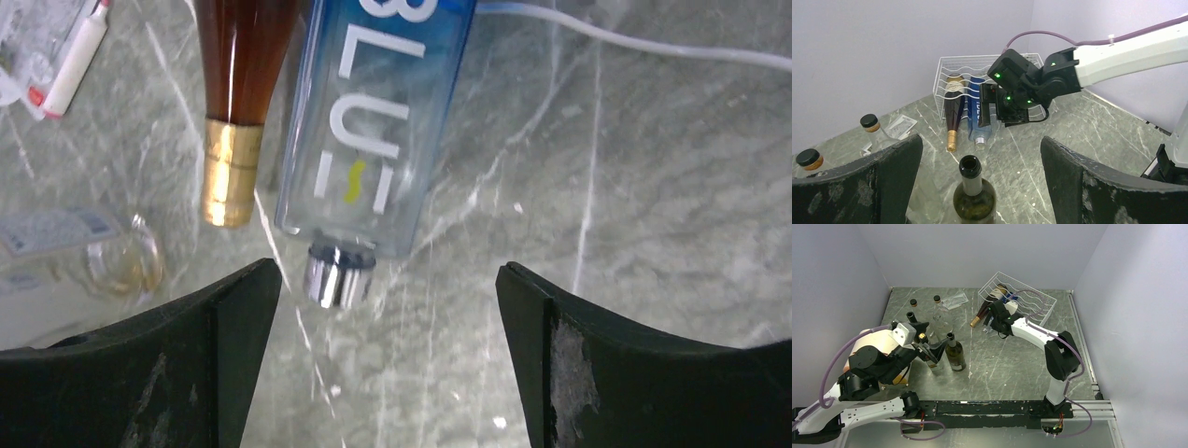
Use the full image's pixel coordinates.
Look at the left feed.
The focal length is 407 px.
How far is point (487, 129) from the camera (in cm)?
21.3
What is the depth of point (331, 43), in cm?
15.0
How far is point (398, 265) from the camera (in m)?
0.25
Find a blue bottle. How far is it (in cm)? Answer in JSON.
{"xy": [374, 121], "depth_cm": 15.7}
